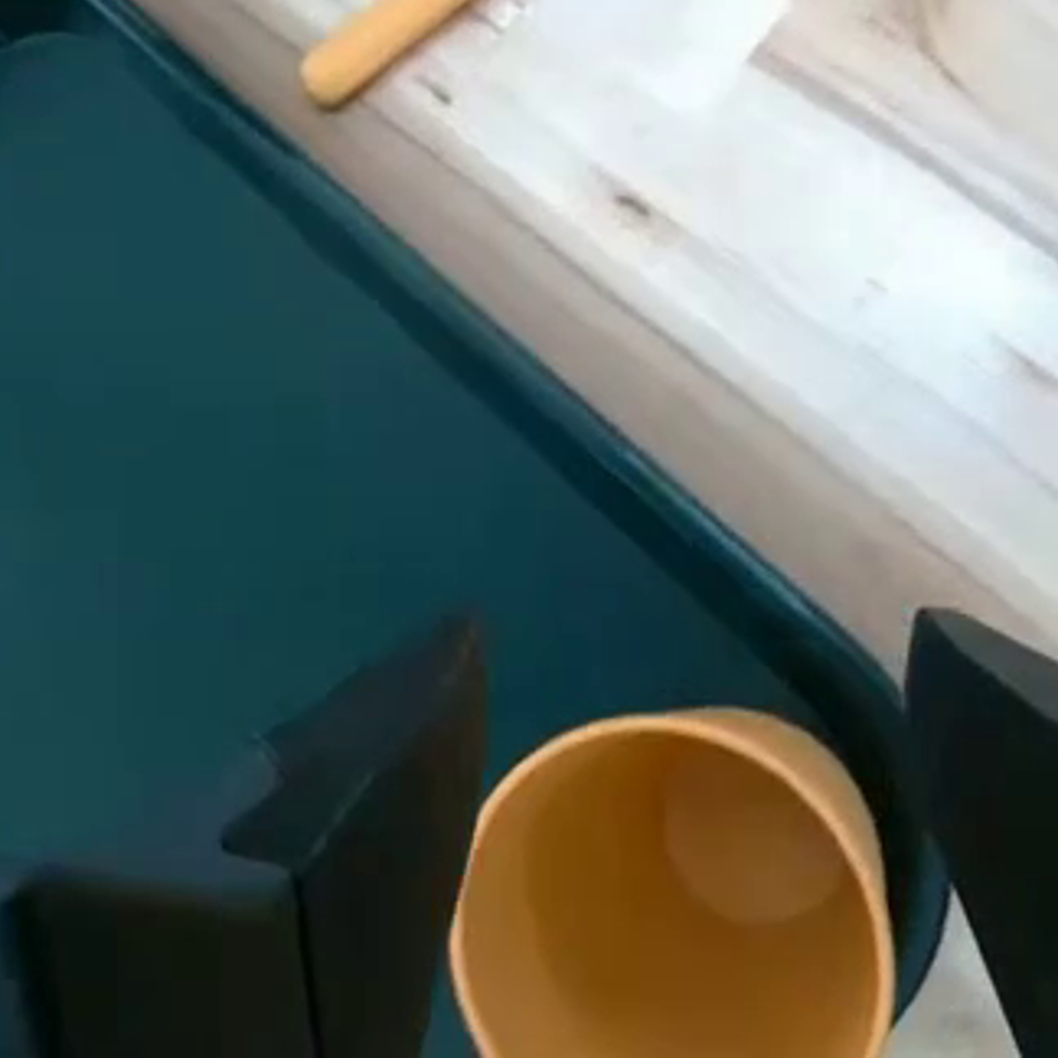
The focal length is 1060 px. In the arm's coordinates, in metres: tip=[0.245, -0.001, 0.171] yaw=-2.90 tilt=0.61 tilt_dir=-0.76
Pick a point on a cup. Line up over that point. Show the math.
Cup: at (671, 932)
Where the gripper would land: (869, 637)
Gap right in the image ≈ -0.047 m
Gap up in the image ≈ -0.071 m
Image right, in the arm's axes = (cos(yaw), sin(yaw)) = (cos(-2.90), sin(-2.90)) = (-0.971, -0.239)
Image up, in the arm's axes = (-sin(yaw), cos(yaw)) = (0.239, -0.971)
Move = gap right × image right + gap up × image up = -0.047 × (-0.971, -0.239) + (-0.071) × (0.239, -0.971) = (0.029, 0.080) m
New position = tip + move = (0.245, -0.001) + (0.029, 0.080) = (0.274, 0.079) m
Length of the move = √(0.029² + 0.080²) = 0.085 m
Already lined up (within 0.02 m)? 0.085 ≥ 0.02, so no
